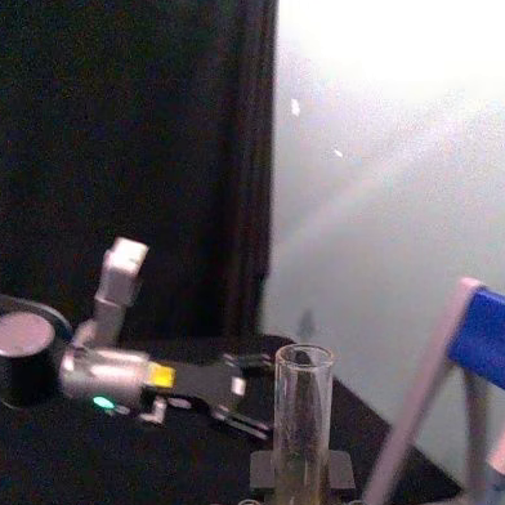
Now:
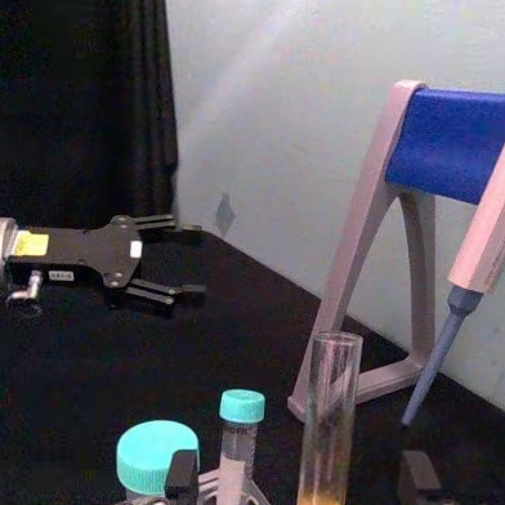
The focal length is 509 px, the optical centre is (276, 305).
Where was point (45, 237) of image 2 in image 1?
[171, 371]
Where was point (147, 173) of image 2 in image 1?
[241, 280]
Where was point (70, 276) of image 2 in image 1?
[187, 405]
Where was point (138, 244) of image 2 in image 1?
[240, 381]
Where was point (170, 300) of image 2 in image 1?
[262, 435]
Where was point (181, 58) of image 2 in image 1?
[281, 189]
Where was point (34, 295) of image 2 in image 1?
[161, 421]
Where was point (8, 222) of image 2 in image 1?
[145, 356]
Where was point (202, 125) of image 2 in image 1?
[294, 247]
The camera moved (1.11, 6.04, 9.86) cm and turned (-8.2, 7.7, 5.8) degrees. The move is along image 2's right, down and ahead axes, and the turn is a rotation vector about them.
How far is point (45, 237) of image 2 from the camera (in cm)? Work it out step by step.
Same point in image 1: (171, 371)
Lens distortion: small
Without the rotation = (171, 371) rotated by (8.2, -7.7, -5.8) degrees = (102, 313)
Parallax in y = 313 − 237 = 76 px
Pixels from centre = 313 − 305 = 8 px
Depth = (focal length × move down − pixels from centre × move ahead) ÷ parallax = (509 × 6.04 − 8 × 9.86) ÷ 76 = (3074.36 − 78.88) ÷ 76 = 2995.48 ÷ 76 = 39.4 cm
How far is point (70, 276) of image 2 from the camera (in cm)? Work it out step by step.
Same point in image 1: (187, 405)
Lens distortion: small
Without the rotation = (187, 405) rotated by (8.2, -7.7, -5.8) degrees = (124, 345)
Parallax in y = 345 − 276 = 69 px
Pixels from centre = 345 − 305 = 40 px
Depth = (focal length × move down − pixels from centre × move ahead) ÷ parallax = (509 × 6.04 − 40 × 9.86) ÷ 69 = (3074.36 − 394.4) ÷ 69 = 2679.96 ÷ 69 = 38.8 cm
